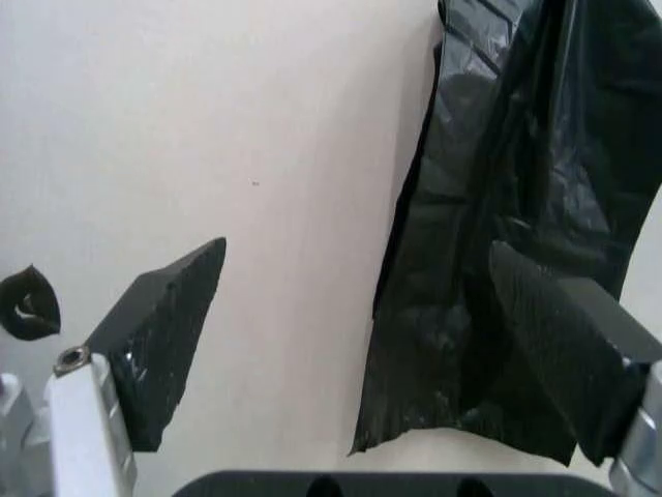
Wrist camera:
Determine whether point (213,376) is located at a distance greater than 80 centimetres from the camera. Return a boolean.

False

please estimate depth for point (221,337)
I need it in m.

Point (221,337) sits about 0.402 metres away.

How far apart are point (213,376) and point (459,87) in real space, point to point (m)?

~0.356 metres

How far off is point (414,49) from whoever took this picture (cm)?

37.1 centimetres, roughly.

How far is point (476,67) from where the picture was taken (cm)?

The camera is 29.0 centimetres from point (476,67).

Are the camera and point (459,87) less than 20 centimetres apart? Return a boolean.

False

